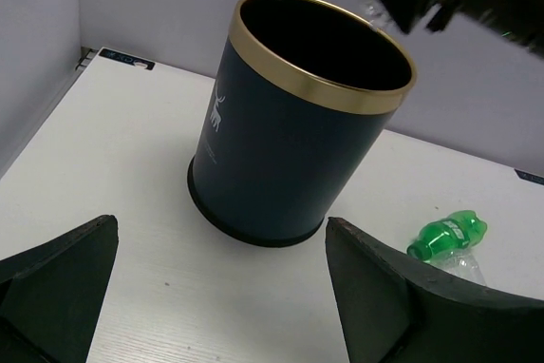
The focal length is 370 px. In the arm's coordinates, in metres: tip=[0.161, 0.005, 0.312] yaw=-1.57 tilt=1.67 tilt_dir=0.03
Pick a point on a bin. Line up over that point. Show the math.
Bin: pixel (288, 162)
Spot straight below the gripper: below the image
Offset right in the image ≈ 0.108 m
Offset up in the image ≈ 0.225 m
Image right, in the arm's axes = (cos(yaw), sin(yaw)) = (cos(-1.57), sin(-1.57)) = (0.001, -1.000)
Image up, in the arm's axes = (-sin(yaw), cos(yaw)) = (1.000, 0.001)
Move = offset right × image right + offset up × image up = 0.108 × (0.001, -1.000) + 0.225 × (1.000, 0.001) = (0.225, -0.108) m
Goal = tip + move = (0.161, 0.005) + (0.225, -0.108) = (0.386, -0.103) m
Distance to move = √(0.225² + (-0.108)²) = 0.250 m
Lined up before the move (within 0.02 m)? 0.250 ≥ 0.02, so no
